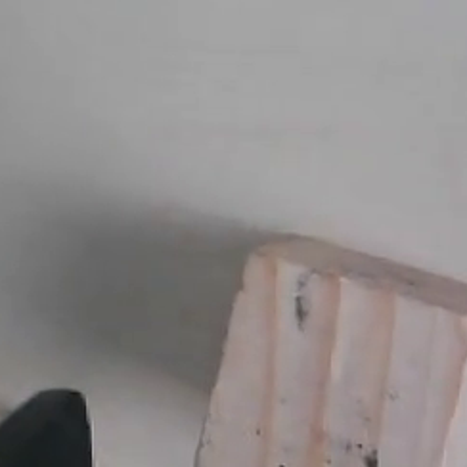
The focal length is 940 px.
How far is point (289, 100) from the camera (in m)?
0.245
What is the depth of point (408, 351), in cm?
18.7
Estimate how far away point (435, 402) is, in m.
0.185
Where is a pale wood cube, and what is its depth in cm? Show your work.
Location: (333, 406)
Endpoints: (225, 358), (451, 422)
Apparent span = √((451 − 225)² + (422 − 358)²) = 235 px
Actual span ≈ 4.8 cm
Distance = focal length × actual span ÷ apparent span = 940 × 4.8 ÷ 235 = 19.2 cm
